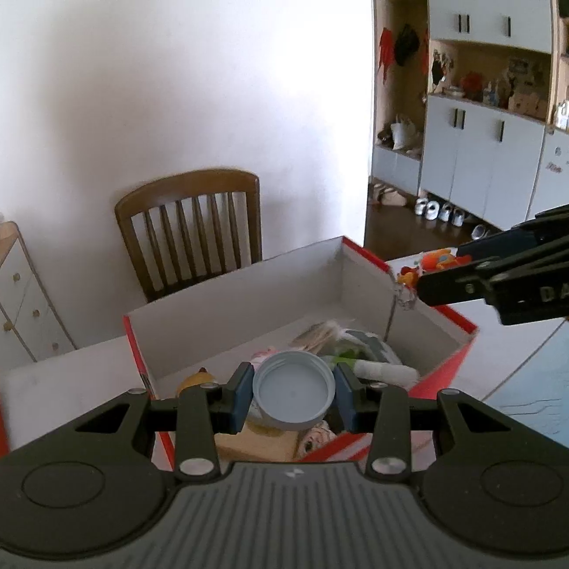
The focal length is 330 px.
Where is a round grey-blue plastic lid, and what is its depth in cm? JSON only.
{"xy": [295, 392], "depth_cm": 14.2}
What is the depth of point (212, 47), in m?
0.73
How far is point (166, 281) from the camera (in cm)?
106.1
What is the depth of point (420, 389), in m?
0.24
